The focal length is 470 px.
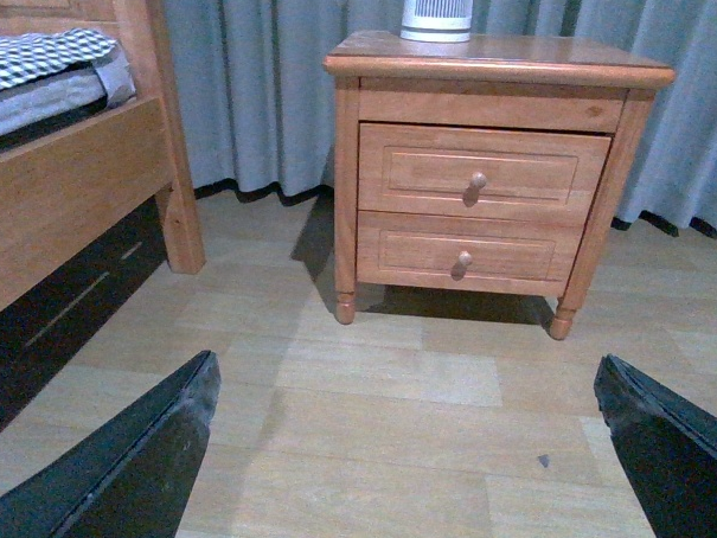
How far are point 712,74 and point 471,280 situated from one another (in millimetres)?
763

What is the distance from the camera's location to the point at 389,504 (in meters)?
0.601

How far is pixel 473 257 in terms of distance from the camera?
784mm

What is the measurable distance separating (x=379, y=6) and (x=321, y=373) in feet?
2.387

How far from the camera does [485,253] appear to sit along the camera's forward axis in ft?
2.550

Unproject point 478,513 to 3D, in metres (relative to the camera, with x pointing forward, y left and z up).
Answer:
(0.590, -0.151, -0.309)

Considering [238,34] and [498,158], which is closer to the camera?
[498,158]

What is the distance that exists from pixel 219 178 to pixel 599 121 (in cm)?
95.8

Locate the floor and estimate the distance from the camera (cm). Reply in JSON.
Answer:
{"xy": [388, 395], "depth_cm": 76.9}

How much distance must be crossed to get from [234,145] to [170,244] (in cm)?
35.9

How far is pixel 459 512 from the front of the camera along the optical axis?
0.592 m

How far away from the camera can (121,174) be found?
2.392ft

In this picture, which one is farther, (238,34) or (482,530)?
(238,34)

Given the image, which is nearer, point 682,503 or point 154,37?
point 682,503

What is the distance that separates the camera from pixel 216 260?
1.129 meters

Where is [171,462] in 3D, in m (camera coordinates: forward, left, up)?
(0.081, 0.032, -0.033)

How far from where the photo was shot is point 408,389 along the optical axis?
78.0 centimetres

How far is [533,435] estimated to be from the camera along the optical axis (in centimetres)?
69.6
